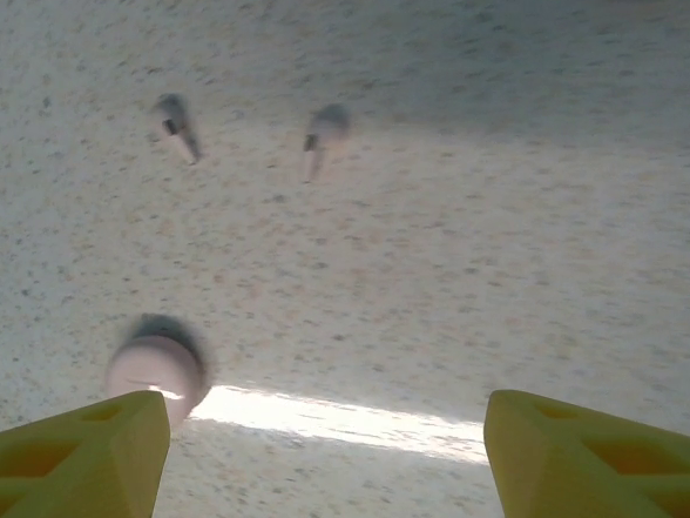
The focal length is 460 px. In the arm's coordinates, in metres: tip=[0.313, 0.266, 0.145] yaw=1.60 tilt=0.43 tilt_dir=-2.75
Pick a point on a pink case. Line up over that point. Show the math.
Pink case: pixel (155, 370)
Going straight down, the gripper lands at: (368, 299)
Error right in the image ~ -0.102 m
Error up in the image ~ -0.033 m
Image right, in the arm's axes = (cos(yaw), sin(yaw)) = (cos(1.60), sin(1.60)) = (-0.029, 1.000)
Image up, in the arm's axes = (-sin(yaw), cos(yaw)) = (-1.000, -0.029)
Move = error right * image right + error up * image up = -0.102 * (-0.029, 1.000) + (-0.033) * (-1.000, -0.029) = (0.036, -0.101) m
Target = tip + move = (0.313, 0.266) + (0.036, -0.101) = (0.349, 0.165) m
Distance to move = sqrt(0.036**2 + (-0.101)**2) = 0.107 m
Lined up before the move (within 0.02 m)? 0.107 >= 0.02, so no
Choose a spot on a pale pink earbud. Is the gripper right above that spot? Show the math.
Pale pink earbud: pixel (176, 127)
Going straight down, the gripper lands at: (368, 299)
Error right in the image ~ -0.092 m
Error up in the image ~ 0.085 m
Image right, in the arm's axes = (cos(yaw), sin(yaw)) = (cos(1.60), sin(1.60)) = (-0.029, 1.000)
Image up, in the arm's axes = (-sin(yaw), cos(yaw)) = (-1.000, -0.029)
Move = error right * image right + error up * image up = -0.092 * (-0.029, 1.000) + 0.085 * (-1.000, -0.029) = (-0.082, -0.094) m
Target = tip + move = (0.313, 0.266) + (-0.082, -0.094) = (0.231, 0.172) m
Distance to move = sqrt((-0.082)**2 + (-0.094)**2) = 0.125 m
Lined up (within 0.02 m)? 0.125 >= 0.02, so no
